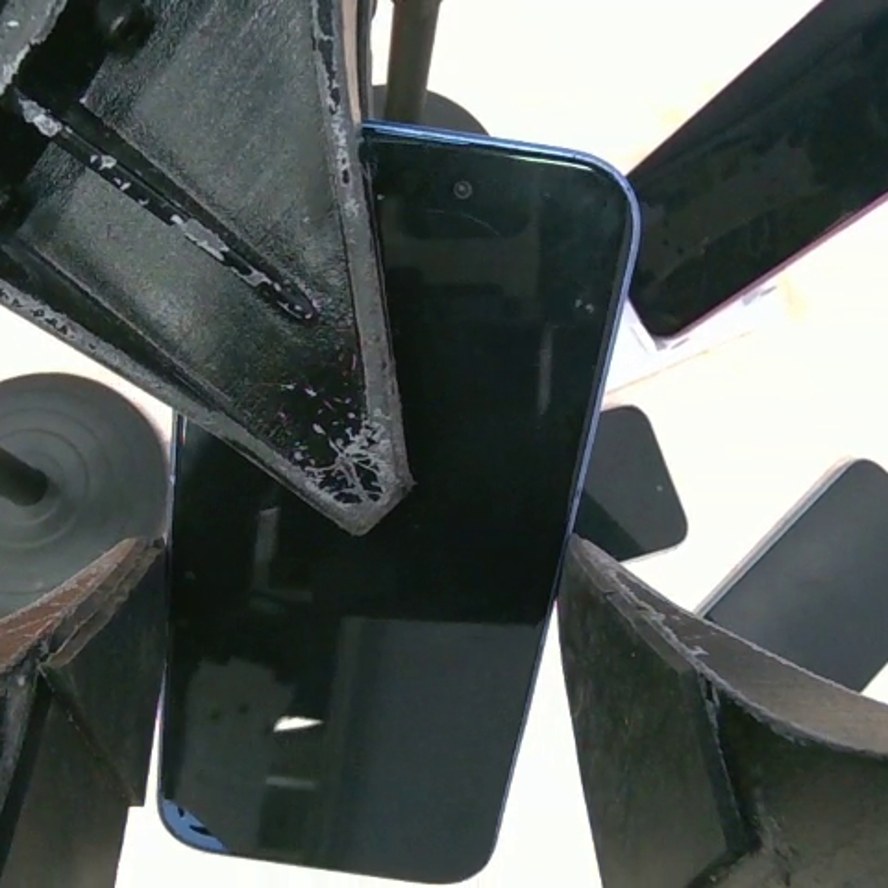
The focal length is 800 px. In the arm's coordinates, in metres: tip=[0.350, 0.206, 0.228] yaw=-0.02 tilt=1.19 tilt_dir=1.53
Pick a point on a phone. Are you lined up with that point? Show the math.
Phone: at (883, 84)
Spot straight below the gripper: (364, 559)
Offset right in the image: about 0.176 m
Offset up in the image: about 0.175 m
Image right, in the arm's axes = (cos(yaw), sin(yaw)) = (cos(-0.02), sin(-0.02)) = (1.000, -0.020)
Image up, in the arm's axes = (-sin(yaw), cos(yaw)) = (0.020, 1.000)
Move = offset right * image right + offset up * image up = 0.176 * (1.000, -0.020) + 0.175 * (0.020, 1.000) = (0.179, 0.171) m
Target = tip + move = (0.350, 0.206) + (0.179, 0.171) = (0.529, 0.377) m
Distance to move = sqrt(0.179^2 + 0.171^2) = 0.248 m
Lined up (within 0.02 m)? 0.248 >= 0.02, so no
